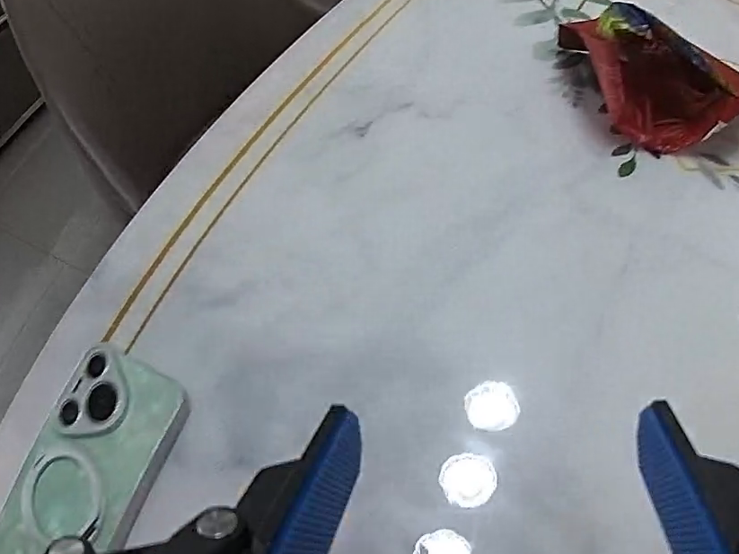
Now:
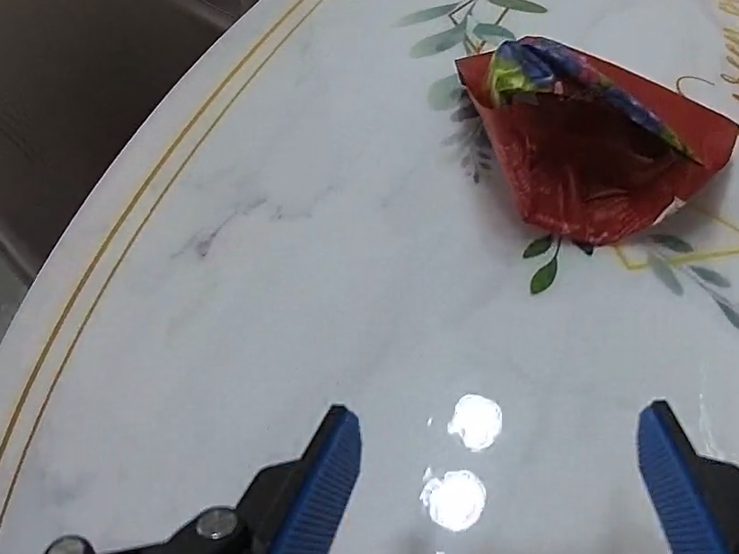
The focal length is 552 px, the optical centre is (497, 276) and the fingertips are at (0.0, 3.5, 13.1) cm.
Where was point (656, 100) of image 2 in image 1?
[707, 55]
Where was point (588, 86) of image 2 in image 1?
[665, 38]
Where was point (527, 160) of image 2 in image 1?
[625, 81]
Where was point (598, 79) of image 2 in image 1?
[672, 33]
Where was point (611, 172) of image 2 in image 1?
[673, 106]
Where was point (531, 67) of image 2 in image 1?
[632, 18]
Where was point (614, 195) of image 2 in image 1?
[674, 122]
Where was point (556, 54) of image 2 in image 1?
[646, 12]
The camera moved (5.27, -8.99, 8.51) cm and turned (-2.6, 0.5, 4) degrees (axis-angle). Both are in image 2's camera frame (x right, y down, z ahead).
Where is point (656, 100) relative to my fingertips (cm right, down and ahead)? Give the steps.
Same point in image 1: (707, 55)
Lens distortion: too large to triangulate
Estimated depth ~ 25.4 cm
Right of the camera ~ 7.8 cm
Down from the camera ~ -8.7 cm
Offset = (right, down, depth) - fingertips = (7.8, -8.7, 25.4) - (0.0, 3.5, 13.1) = (7.8, -12.2, 12.3) cm
Between the fingers? no
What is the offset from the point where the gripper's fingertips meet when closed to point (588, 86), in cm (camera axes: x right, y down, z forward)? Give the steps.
Same point in image 1: (665, 38)
Lens distortion: too large to triangulate
Estimated depth ~ 21.3 cm
Right of the camera ~ 3.7 cm
Down from the camera ~ -7.7 cm
Offset = (right, down, depth) - fingertips = (3.7, -7.7, 21.3) - (0.0, 3.5, 13.1) = (3.7, -11.2, 8.2) cm
Between the fingers? no
